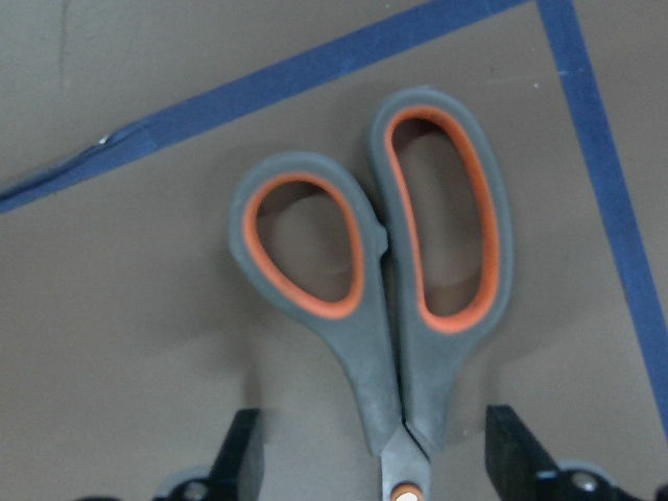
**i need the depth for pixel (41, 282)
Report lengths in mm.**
About 142 mm

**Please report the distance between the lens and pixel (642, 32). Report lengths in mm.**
About 139 mm

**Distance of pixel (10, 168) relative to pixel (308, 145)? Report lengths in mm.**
About 85 mm

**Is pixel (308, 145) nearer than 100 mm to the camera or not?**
Nope

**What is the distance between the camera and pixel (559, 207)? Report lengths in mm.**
About 145 mm

